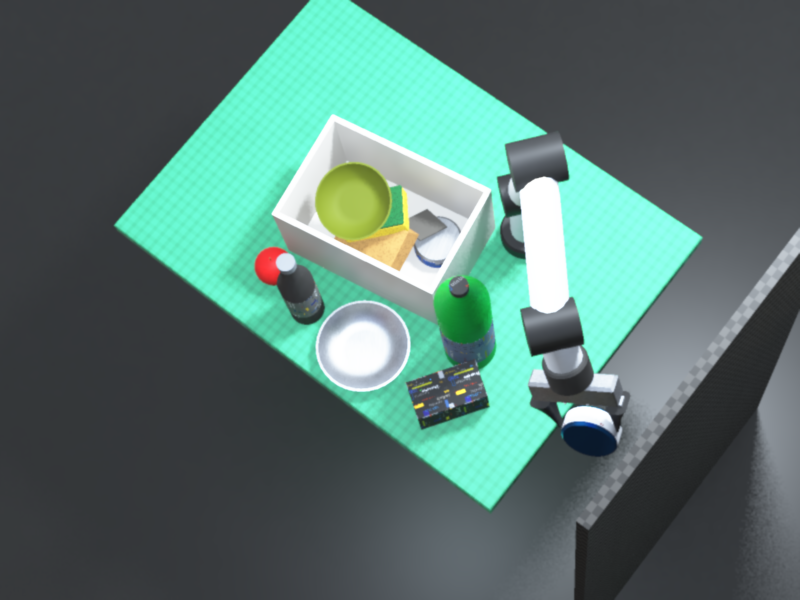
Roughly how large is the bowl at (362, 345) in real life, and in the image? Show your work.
Physical size ≈ 15.5 cm
Opposite edges: (330, 378), (395, 313)
Size in pixels = sqrt((395 - 330)^2 + (378 - 313)^2) = 92 px
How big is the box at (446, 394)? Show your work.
Physical size ≈ 11.8 cm
Opposite edges: (413, 406), (482, 383)
Size in pixels = sqrt((482 - 413)^2 + (406 - 383)^2) = 73 px
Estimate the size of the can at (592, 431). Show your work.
Physical size ≈ 8.2 cm
Opposite edges: (564, 422), (618, 440)
Size in pixels = sqrt((618 - 564)^2 + (440 - 422)^2) = 57 px
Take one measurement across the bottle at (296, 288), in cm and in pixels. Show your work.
Physical size ≈ 5.7 cm
Opposite edges: (282, 296), (313, 281)
Size in pixels = sqrt((313 - 282)^2 + (296 - 281)^2) = 34 px
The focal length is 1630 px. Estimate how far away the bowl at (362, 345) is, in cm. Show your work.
Depth = focal length * physical size / size in pixels = 1630 * 15.5 / 92 = 274.6 cm
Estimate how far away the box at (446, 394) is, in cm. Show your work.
Depth = focal length * physical size / size in pixels = 1630 * 11.8 / 73 = 263.5 cm
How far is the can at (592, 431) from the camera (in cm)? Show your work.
Depth = focal length * physical size / size in pixels = 1630 * 8.2 / 57 = 234.5 cm
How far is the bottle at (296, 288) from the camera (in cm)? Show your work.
Depth = focal length * physical size / size in pixels = 1630 * 5.7 / 34 = 273.3 cm
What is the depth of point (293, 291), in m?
2.636
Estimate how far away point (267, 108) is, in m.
2.921
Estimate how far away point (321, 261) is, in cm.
278.0
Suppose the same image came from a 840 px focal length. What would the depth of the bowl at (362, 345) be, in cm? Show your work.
Depth = focal length * physical size / size in pixels = 840 * 15.5 / 92 = 141.5 cm
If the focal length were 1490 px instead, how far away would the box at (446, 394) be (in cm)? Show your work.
Depth = focal length * physical size / size in pixels = 1490 * 11.8 / 73 = 240.8 cm
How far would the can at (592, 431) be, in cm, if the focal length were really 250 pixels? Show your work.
Depth = focal length * physical size / size in pixels = 250 * 8.2 / 57 = 36.0 cm
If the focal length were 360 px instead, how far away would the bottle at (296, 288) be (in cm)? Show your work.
Depth = focal length * physical size / size in pixels = 360 * 5.7 / 34 = 60.4 cm
